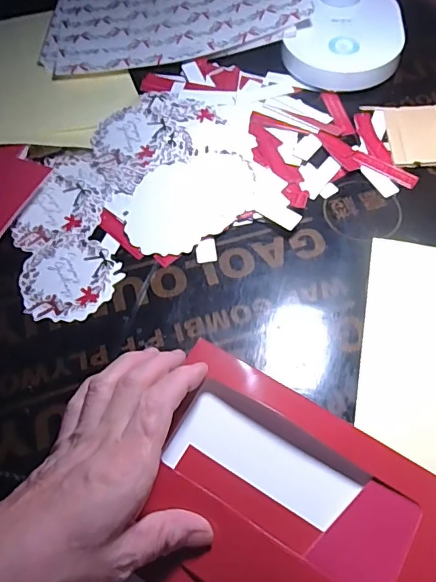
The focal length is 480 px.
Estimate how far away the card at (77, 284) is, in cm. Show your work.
Edges: (18, 278), (124, 277)
True size: about 8.0 cm
Size in pixels = sqrt((124 - 18)^2 + (278 - 277)^2) = 106 px
Distance from the camera = focal length * true size / size in pixels = 480 * 8.0 / 106 = 36.2 cm
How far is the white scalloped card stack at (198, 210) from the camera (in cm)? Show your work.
Edges: (128, 238), (247, 164)
True size: about 11.4 cm
Size in pixels = sqrt((247 - 128)^2 + (238 - 164)^2) = 140 px
Distance from the camera = focal length * true size / size in pixels = 480 * 11.4 / 140 = 39.1 cm
